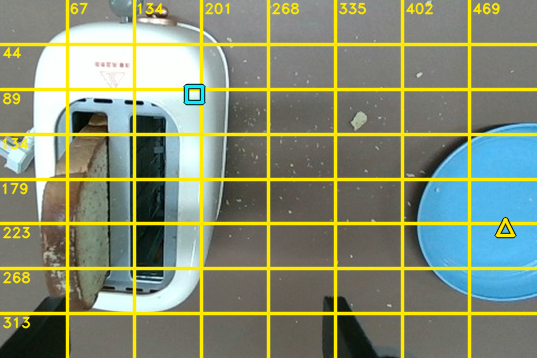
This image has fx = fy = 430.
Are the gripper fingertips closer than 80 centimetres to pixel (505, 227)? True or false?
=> True
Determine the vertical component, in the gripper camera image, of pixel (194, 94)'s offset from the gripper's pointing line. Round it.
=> 8 centimetres up
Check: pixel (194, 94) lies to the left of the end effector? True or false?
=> True
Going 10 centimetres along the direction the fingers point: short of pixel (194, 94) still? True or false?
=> True
